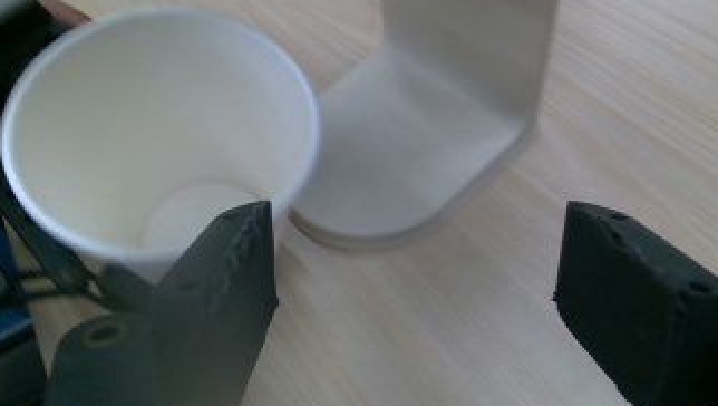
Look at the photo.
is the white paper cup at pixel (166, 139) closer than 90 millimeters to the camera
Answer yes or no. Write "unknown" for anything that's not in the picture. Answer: No.
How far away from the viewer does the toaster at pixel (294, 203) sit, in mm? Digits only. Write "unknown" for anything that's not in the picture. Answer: unknown
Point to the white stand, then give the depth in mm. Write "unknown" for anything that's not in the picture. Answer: (438, 105), 254 millimeters
